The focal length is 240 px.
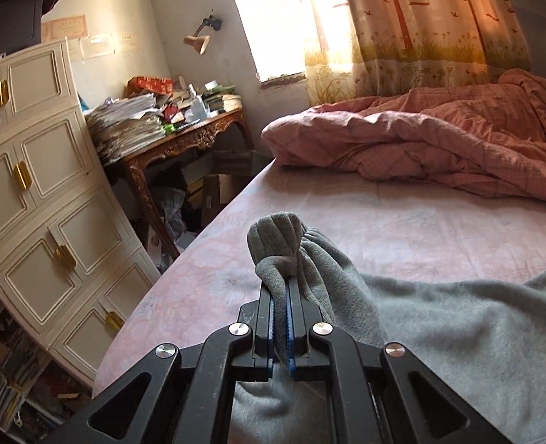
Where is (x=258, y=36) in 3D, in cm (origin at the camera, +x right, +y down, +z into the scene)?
(-8.9, -109.3, 108.3)

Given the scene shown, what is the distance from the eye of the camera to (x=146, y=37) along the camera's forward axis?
3.665 feet

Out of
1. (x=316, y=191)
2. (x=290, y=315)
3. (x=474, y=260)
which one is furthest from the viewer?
(x=316, y=191)

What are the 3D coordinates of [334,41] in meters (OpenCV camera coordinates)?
(0.315, -0.931, 0.928)

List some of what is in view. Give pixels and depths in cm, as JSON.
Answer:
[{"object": "cluttered desk", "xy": [184, 137], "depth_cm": 94.1}]

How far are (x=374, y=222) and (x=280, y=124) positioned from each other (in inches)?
14.91

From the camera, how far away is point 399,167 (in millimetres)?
475

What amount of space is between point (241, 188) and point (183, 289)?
0.848 meters

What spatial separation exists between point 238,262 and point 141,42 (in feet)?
5.624

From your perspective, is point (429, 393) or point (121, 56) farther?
point (121, 56)

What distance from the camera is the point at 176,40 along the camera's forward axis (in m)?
1.212

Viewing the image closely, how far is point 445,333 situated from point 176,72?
1896mm

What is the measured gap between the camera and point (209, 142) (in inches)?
42.08

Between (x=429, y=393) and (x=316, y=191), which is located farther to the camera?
(x=316, y=191)

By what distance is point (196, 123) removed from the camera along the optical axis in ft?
3.271

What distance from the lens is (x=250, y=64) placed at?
120.0 centimetres

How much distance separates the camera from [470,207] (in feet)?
1.160

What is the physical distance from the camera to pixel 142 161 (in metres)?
0.788
